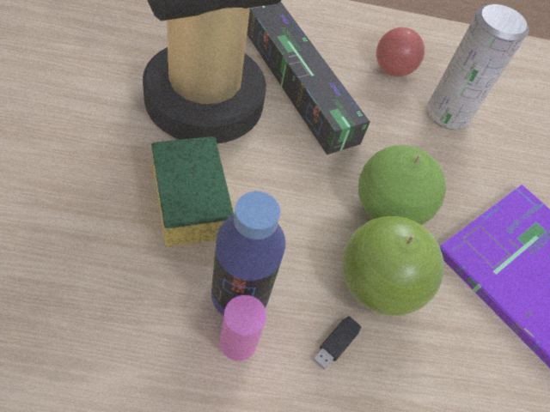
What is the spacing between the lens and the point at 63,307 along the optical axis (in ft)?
1.381

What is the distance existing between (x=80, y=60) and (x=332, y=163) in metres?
0.302

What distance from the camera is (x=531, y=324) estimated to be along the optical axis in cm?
46.0

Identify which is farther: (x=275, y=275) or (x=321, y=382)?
(x=321, y=382)

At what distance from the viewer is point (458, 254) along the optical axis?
0.490m

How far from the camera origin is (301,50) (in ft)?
1.912

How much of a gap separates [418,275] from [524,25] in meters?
0.281

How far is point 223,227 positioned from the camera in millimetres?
367

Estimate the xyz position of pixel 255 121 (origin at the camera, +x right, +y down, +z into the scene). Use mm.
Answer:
(-20, -90, 549)

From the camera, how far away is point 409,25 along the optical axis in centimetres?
70.1

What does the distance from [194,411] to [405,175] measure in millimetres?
260

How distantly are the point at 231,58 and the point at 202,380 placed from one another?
0.286 m

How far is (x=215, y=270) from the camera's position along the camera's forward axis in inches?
15.58

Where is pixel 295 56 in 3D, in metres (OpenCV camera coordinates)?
(0.022, -0.166, 0.576)

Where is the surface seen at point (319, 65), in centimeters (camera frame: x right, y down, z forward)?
(4.9, -15.5, 57.3)

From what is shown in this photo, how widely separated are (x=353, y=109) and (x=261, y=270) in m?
0.250

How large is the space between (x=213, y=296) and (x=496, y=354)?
0.822ft

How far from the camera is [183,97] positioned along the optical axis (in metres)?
0.521

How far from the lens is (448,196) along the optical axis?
54.4 cm
